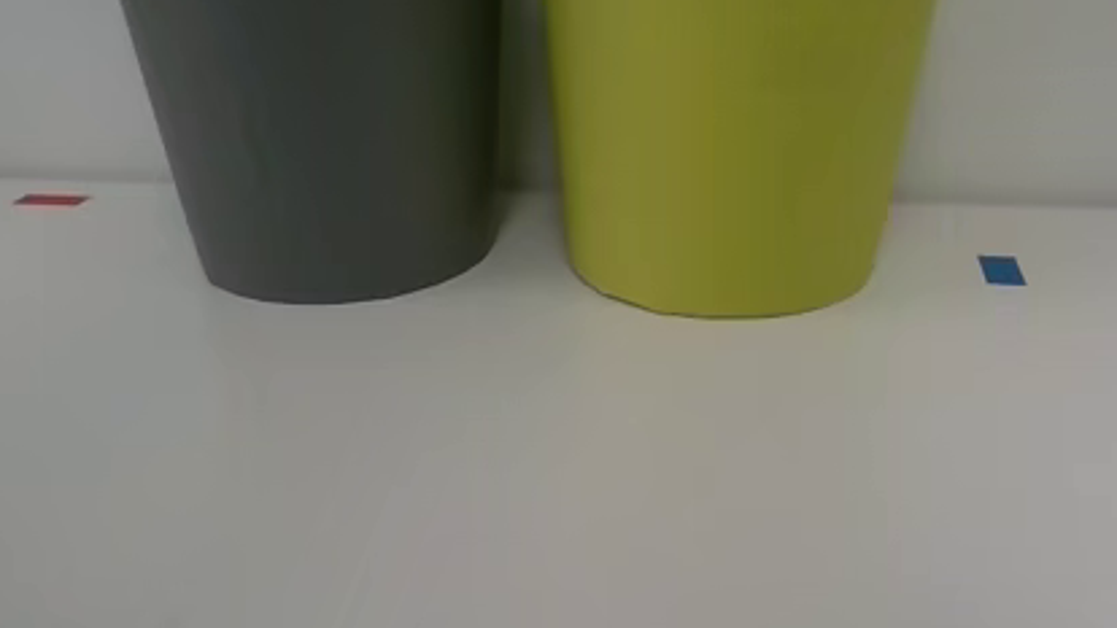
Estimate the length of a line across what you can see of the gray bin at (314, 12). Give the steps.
Real span ≈ 16.5 cm
Edge pixels: (130, 30), (497, 30)
Apparent span = 497 - 130 = 367 px
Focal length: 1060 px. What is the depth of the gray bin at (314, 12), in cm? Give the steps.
Distance from the camera = focal length × real span / apparent span = 1060 × 16.5 / 367 = 47.7 cm
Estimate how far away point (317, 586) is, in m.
0.326
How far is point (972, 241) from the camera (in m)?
0.573
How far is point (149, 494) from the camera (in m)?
0.372
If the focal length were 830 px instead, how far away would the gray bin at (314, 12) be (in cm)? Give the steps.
Distance from the camera = focal length × real span / apparent span = 830 × 16.5 / 367 = 37.3 cm
